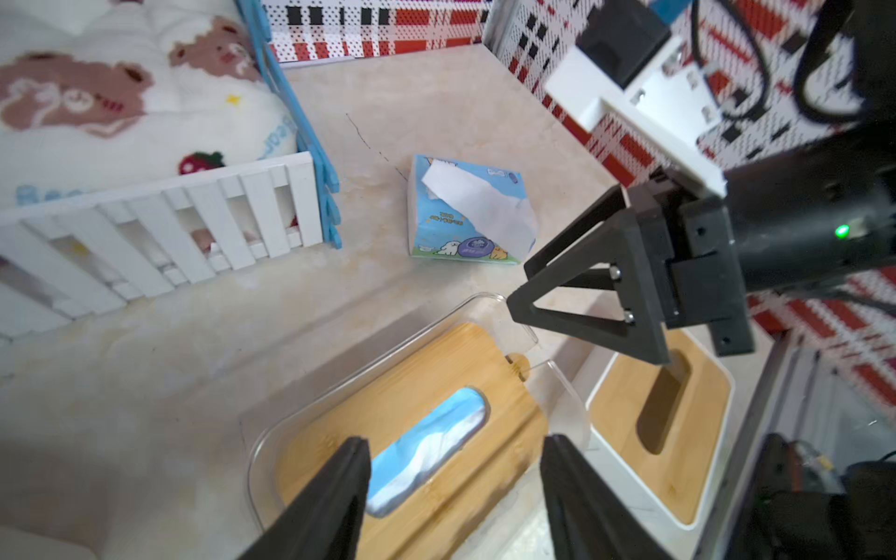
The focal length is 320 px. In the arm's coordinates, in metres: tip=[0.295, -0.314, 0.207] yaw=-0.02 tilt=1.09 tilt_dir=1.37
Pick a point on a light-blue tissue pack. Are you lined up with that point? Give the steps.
Light-blue tissue pack: pixel (443, 236)
Spot straight below the gripper: (388, 478)
Offset right in the picture: about 0.035 m
Offset up in the picture: about 0.197 m
Picture right, in the arm's axes = (cos(yaw), sin(yaw)) = (cos(-0.02), sin(-0.02)) = (1.000, -0.020)
Picture up, in the arm's axes = (-sin(yaw), cos(yaw)) = (0.020, 1.000)
Move = offset right * picture right + offset up * picture up = 0.035 * (1.000, -0.020) + 0.197 * (0.020, 1.000) = (0.039, 0.196) m
Goal = tip + move = (0.295, -0.314) + (0.039, 0.196) = (0.334, -0.118) m
Distance to move = sqrt(0.039^2 + 0.196^2) = 0.200 m
Lined up (within 0.02 m)? 0.200 >= 0.02, so no
